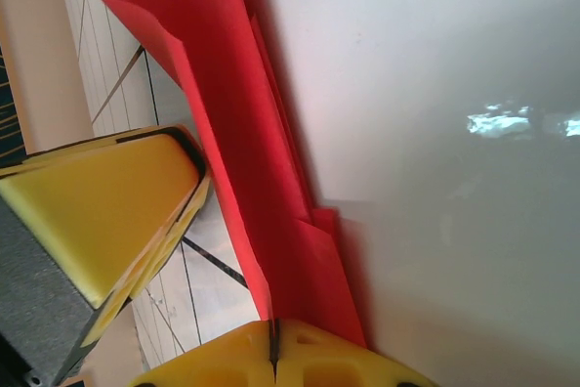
**Question:** In the gripper frame, how far must I translate up or down so I'm aligned with the paper at pixel (x=239, y=127) in inches?
**Answer:** up: 1.9 inches

**Question:** How much more forward travel do the fingers need to be level with the paper at pixel (x=239, y=127) in inches?
**Answer:** 0.8 inches

